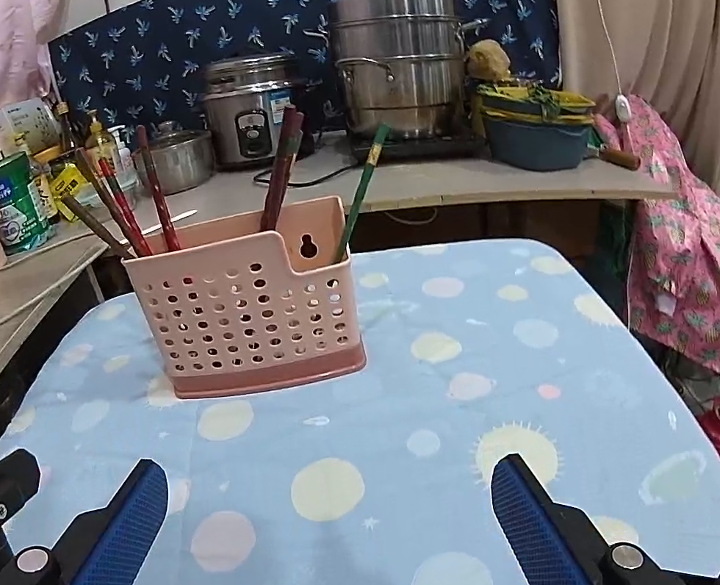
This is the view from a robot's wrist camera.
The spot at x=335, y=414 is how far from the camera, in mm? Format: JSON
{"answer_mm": 364}
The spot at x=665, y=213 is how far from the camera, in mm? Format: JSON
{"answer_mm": 822}
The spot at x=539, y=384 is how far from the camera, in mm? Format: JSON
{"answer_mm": 364}
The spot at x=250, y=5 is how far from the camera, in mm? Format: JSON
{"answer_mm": 1019}
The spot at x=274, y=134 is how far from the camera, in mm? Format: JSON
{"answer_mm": 949}
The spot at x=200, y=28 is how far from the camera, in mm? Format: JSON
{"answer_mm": 1038}
